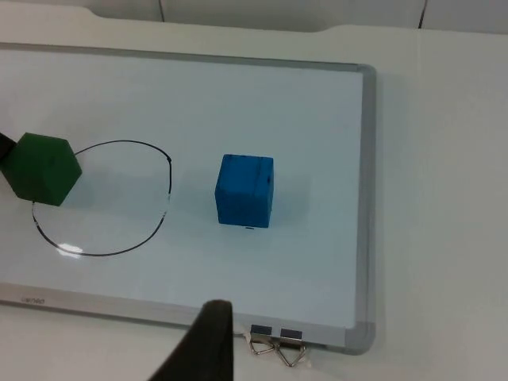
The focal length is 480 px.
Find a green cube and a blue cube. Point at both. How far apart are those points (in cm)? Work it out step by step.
Green cube: at (41, 169), depth ≈ 45.9 cm
Blue cube: at (245, 191), depth ≈ 43.5 cm
Difference in the image plane ≈ 19.3 cm
Depth difference = 45.9 − 43.5 = 2.4 cm
Distance = √(difference in the image plane² + depth difference²) = √(19.3² + 2.4²) = 19.4 cm
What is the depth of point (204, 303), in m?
0.419
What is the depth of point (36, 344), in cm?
40.7
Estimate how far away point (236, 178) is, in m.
0.445
